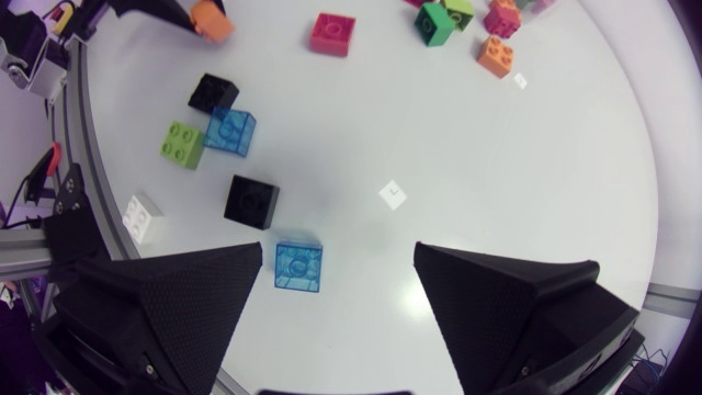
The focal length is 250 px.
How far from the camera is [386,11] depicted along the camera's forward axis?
7.92 inches

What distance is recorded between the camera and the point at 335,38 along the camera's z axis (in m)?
0.180

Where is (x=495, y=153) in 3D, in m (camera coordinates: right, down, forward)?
(0.139, -0.029, 0.193)

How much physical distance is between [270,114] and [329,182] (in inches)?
2.89

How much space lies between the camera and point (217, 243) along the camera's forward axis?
182mm

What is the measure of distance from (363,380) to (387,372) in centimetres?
2.3

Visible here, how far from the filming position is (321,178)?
0.188m

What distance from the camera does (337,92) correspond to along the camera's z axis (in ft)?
0.634

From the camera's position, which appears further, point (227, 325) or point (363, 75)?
point (363, 75)

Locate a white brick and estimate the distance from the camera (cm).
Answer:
(144, 215), 16.2 cm

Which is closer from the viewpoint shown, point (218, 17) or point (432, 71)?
point (218, 17)

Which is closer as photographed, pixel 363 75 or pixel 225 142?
pixel 225 142

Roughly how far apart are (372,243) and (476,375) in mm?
138

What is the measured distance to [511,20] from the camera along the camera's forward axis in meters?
0.173

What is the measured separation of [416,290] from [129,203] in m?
0.257

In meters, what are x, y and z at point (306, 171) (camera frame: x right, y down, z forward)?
(-0.026, -0.010, 0.188)

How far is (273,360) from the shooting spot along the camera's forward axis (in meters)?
0.175

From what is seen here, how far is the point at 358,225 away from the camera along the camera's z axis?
0.186 metres
